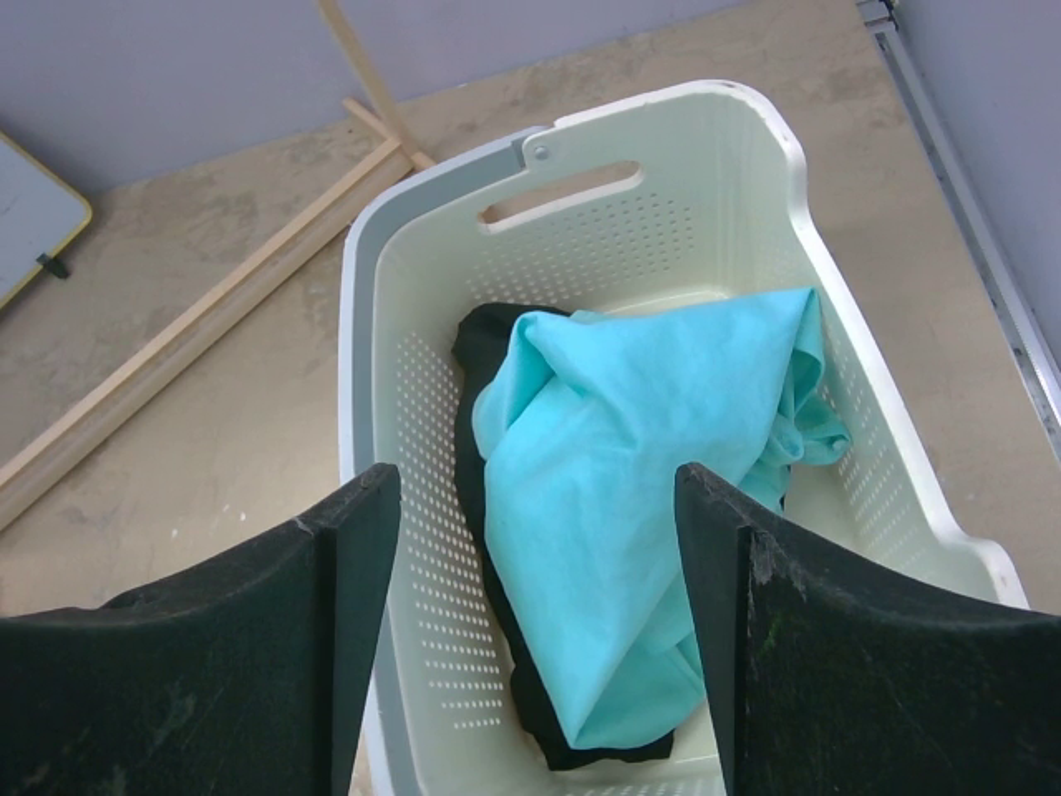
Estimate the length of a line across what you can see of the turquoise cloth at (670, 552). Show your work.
Real size ≈ 23.8 cm
Endpoints: (650, 317), (685, 717)
Size in the image = √((685 − 650)² + (717 − 317)²) = 402 px
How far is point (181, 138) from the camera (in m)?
0.77
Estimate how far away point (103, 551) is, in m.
0.59
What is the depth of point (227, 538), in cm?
56.5
